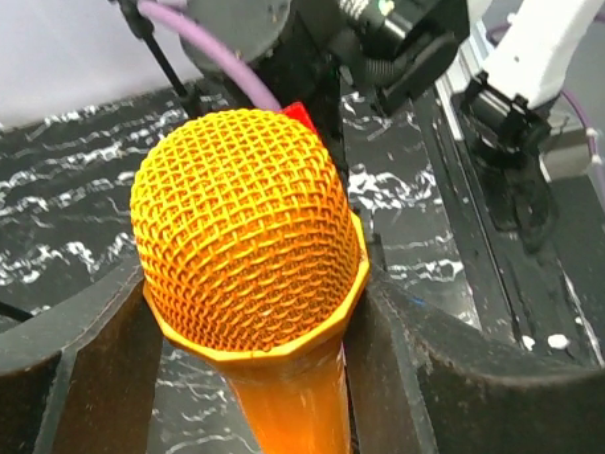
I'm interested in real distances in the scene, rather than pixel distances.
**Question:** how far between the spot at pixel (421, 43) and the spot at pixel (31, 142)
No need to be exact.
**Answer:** 74 centimetres

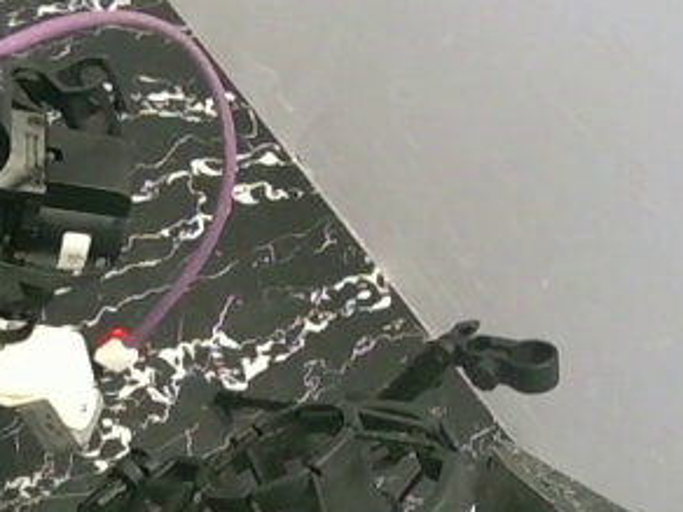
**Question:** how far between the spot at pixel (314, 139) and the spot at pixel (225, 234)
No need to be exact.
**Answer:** 14 centimetres

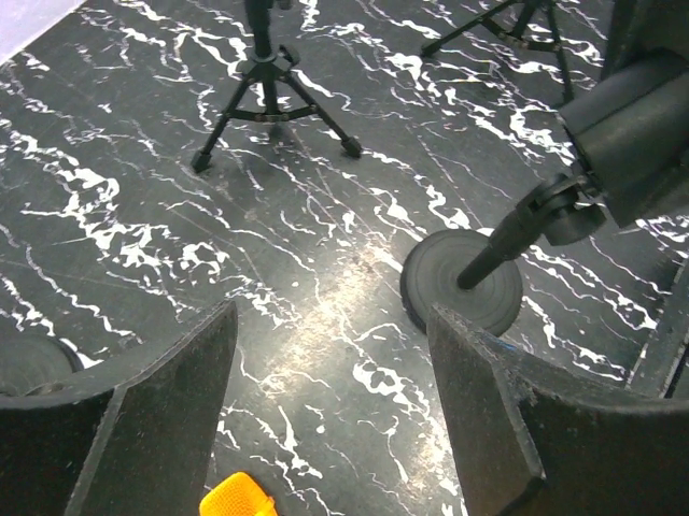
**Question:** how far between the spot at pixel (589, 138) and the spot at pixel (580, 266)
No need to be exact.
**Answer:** 28 centimetres

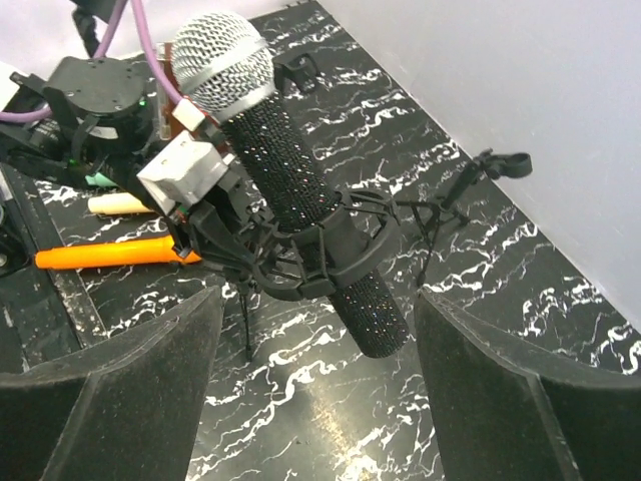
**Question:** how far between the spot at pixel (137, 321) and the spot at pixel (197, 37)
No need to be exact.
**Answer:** 46 centimetres

